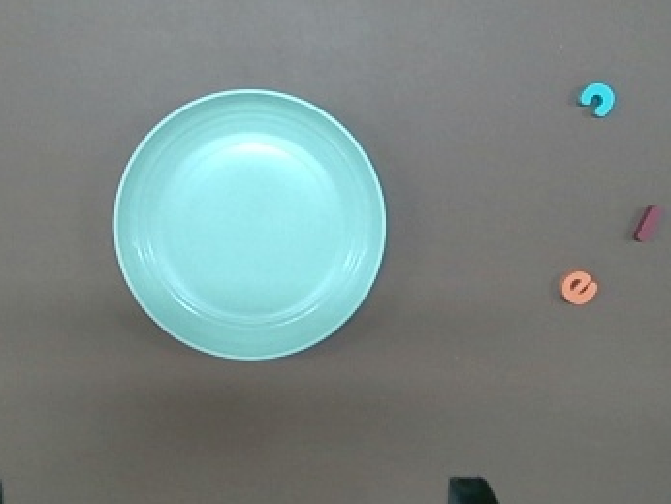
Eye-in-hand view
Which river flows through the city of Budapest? The Danube
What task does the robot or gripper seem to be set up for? Possibly moving small letters onto a plate
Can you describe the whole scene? An empty, pale turquoise plate lies on a plain grey-brown surface, seen from above. To its right are three small letter-like pieces: a blue curved one, a dark reddish straight one and an orange one shaped like an e. Dark tips, probably from the gripper, peek in at the bottom edge.
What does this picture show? A round mint-green plate sits on a grey-brown surface, with three small colourful letter-shaped pieces to its right.
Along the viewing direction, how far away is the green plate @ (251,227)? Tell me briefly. The camera is 22.0 in from the green plate @ (251,227).
